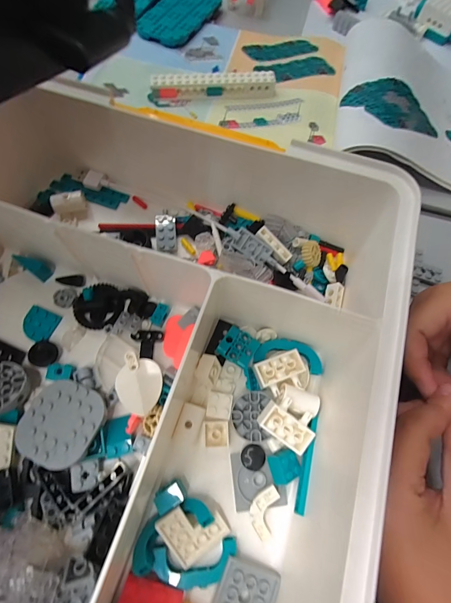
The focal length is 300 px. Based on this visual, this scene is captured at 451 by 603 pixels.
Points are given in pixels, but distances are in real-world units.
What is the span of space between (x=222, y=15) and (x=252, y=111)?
0.666 feet

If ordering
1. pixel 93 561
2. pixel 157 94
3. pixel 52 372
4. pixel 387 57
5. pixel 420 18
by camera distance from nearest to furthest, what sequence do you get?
pixel 93 561 < pixel 52 372 < pixel 157 94 < pixel 387 57 < pixel 420 18

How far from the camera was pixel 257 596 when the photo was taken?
0.510ft

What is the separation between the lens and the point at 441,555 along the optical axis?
0.130 metres

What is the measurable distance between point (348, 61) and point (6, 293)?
1.330ft

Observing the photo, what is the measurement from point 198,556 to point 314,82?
1.460 feet

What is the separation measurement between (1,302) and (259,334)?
0.195 m

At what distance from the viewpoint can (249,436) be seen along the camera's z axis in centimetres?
18.5

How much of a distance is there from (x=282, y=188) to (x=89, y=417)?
8.04 inches

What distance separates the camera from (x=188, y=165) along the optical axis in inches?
9.18

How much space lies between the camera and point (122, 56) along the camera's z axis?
1.146 ft

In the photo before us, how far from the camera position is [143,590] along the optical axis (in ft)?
0.487

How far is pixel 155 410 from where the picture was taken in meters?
0.186

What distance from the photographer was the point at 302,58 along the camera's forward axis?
0.362 metres

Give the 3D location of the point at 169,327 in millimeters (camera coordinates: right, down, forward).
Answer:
(-41, 20, 219)

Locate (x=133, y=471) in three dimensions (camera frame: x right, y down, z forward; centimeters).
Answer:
(-5.8, 10.7, 18.2)

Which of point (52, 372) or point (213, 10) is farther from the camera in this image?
point (213, 10)

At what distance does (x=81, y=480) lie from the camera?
0.171 metres

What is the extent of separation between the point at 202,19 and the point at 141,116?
0.913ft

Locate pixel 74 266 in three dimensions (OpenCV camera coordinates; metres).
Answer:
(-0.117, -0.026, 0.231)

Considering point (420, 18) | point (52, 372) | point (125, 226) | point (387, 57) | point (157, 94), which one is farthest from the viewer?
point (420, 18)

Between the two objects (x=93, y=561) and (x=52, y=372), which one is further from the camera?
(x=52, y=372)

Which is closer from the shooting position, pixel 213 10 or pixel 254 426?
pixel 254 426
